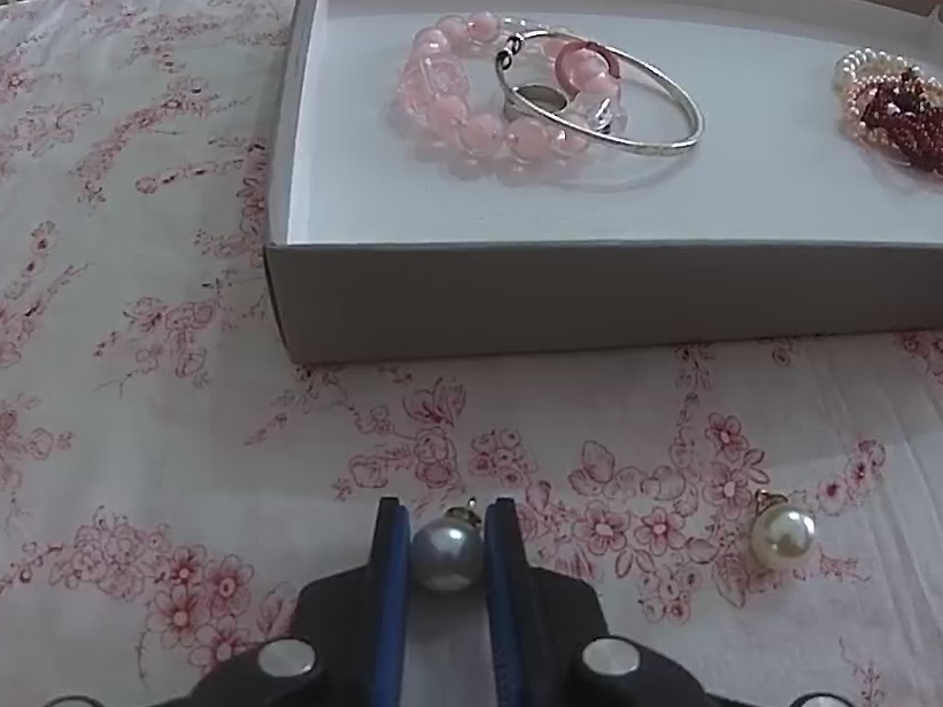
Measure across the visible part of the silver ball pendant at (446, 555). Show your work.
Actual size ≈ 1.4 cm
Edges: (439, 517), (453, 593)
Size in pixels = √((453 - 439)² + (593 - 517)²) = 77 px
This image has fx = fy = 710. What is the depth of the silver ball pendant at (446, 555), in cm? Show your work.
Depth = focal length × actual size / size in pixels = 710 × 1.4 / 77 = 12.9 cm
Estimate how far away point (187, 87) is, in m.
0.232
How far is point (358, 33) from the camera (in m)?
0.251
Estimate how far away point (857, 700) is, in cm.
10.6
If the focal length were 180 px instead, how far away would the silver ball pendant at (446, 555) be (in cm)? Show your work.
Depth = focal length × actual size / size in pixels = 180 × 1.4 / 77 = 3.3 cm
